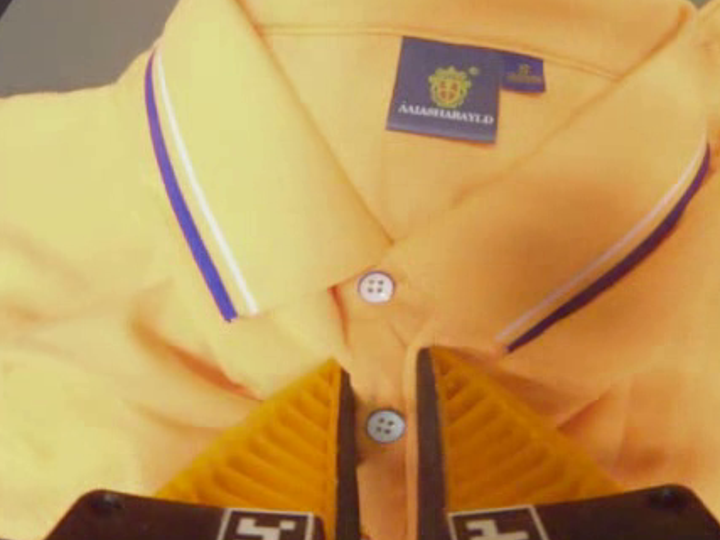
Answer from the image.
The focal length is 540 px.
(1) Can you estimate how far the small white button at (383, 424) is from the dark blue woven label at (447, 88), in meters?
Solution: 0.110 m.
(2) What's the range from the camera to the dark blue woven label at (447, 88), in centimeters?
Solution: 15.0 cm.
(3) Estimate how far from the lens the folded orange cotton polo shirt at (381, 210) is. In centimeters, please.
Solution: 15.0 cm.
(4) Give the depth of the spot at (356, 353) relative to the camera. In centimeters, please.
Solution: 14.7 cm.
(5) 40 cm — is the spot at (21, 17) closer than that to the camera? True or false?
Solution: True.
